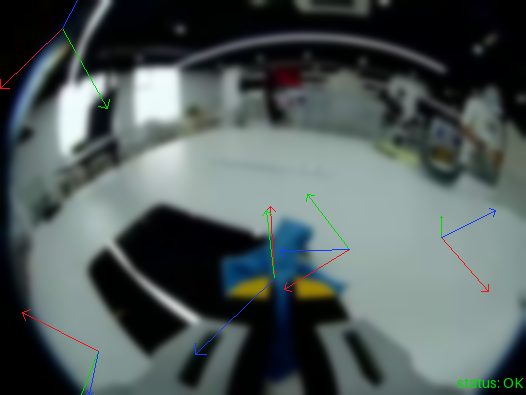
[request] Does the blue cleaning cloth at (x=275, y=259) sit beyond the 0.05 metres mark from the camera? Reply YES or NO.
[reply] YES
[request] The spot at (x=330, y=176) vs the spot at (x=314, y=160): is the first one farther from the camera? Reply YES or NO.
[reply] NO
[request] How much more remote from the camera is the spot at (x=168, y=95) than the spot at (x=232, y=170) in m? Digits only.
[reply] 3.453
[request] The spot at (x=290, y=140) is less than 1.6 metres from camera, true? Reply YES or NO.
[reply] YES
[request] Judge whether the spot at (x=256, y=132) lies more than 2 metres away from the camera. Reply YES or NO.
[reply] NO
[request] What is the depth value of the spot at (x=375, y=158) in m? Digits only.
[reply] 0.485
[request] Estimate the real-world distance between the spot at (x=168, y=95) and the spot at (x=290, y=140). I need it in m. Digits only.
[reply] 5.457
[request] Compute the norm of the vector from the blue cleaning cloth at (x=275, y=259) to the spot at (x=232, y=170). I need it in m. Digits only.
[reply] 0.273
